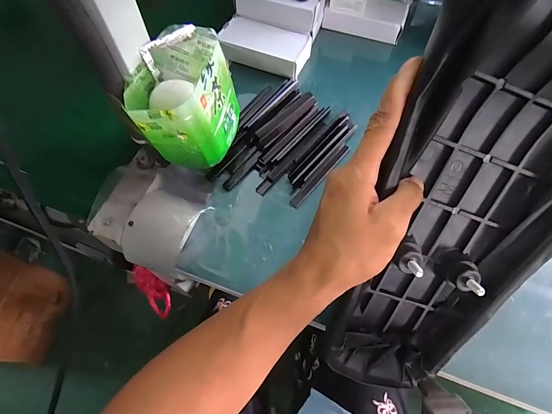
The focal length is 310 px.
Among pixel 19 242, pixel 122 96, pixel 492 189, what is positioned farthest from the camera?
pixel 19 242

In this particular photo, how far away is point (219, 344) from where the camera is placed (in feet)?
0.720

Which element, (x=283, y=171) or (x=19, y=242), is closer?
(x=283, y=171)

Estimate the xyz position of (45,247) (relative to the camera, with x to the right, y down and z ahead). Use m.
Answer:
(-0.870, 0.152, 1.188)

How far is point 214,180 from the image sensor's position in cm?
37.8

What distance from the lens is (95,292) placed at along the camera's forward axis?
1082 millimetres

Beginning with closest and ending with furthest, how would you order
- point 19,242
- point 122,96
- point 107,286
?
point 122,96
point 107,286
point 19,242

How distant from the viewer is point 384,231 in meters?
0.192

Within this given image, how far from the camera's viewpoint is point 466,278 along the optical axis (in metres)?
0.232

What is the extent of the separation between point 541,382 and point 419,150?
257 millimetres

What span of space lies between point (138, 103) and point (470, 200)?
1.006 feet

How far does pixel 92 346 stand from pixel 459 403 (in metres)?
1.251

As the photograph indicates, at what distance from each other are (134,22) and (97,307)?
43.38 inches

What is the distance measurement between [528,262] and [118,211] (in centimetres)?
38.9

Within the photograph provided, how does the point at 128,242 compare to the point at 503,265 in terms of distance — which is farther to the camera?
the point at 128,242

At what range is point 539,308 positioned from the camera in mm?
311

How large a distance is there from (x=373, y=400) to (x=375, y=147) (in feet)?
1.204

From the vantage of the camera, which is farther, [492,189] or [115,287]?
[115,287]

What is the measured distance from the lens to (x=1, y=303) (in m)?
0.820

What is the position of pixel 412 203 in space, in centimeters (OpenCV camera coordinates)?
(8.6, -0.2, 19.8)

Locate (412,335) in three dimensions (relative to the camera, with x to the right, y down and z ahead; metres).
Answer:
(0.119, 0.112, 0.274)

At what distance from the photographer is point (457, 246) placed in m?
0.248

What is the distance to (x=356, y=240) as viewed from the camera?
0.194 meters
